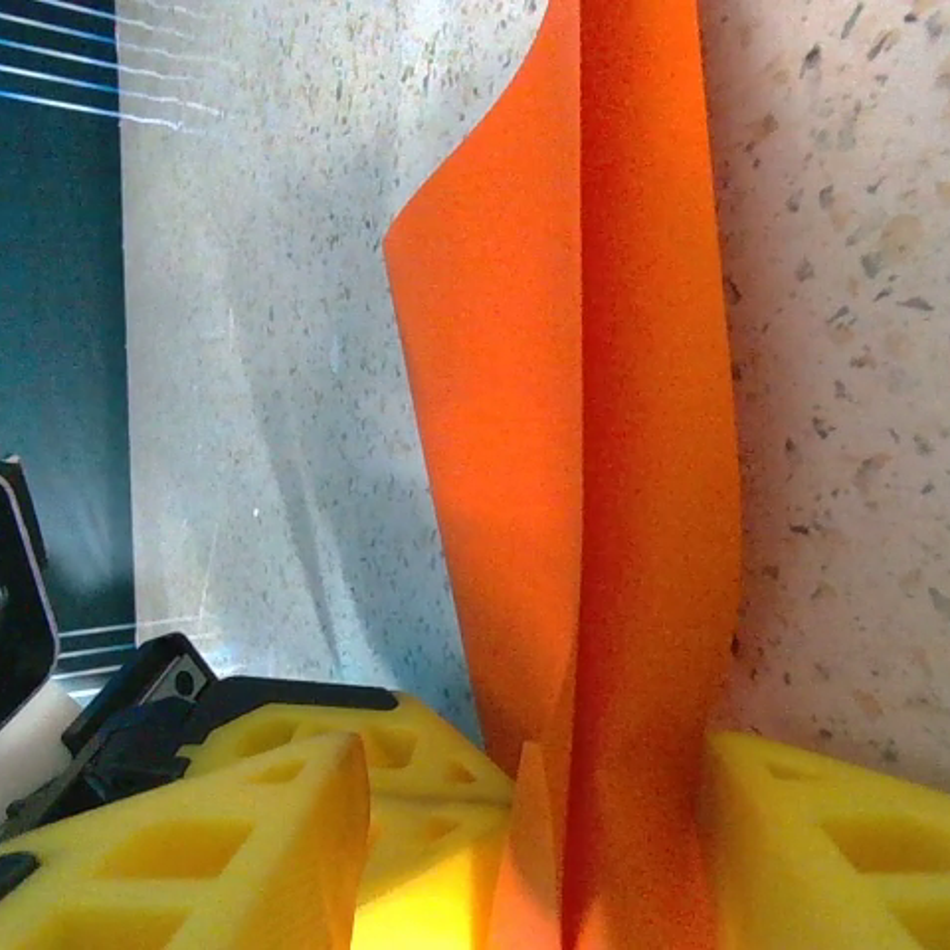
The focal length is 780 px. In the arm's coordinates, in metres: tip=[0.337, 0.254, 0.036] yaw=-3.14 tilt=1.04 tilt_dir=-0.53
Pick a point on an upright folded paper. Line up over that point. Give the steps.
Upright folded paper: pixel (576, 416)
Where the gripper would land: (656, 738)
Offset right in the picture ≈ -0.018 m
Offset up in the picture ≈ 0.045 m
Picture right, in the arm's axes = (cos(yaw), sin(yaw)) = (cos(-3.14), sin(-3.14)) = (-1.000, -0.002)
Picture up, in the arm's axes = (-sin(yaw), cos(yaw)) = (0.002, -1.000)
Move = offset right × picture right + offset up × picture up = -0.018 × (-1.000, -0.002) + 0.045 × (0.002, -1.000) = (0.018, -0.045) m
Goal = tip + move = (0.337, 0.254) + (0.018, -0.045) = (0.355, 0.209) m
Length of the move = √(0.018² + (-0.045)²) = 0.048 m
Lined up before moving (within 0.02 m)? 0.048 ≥ 0.02, so no
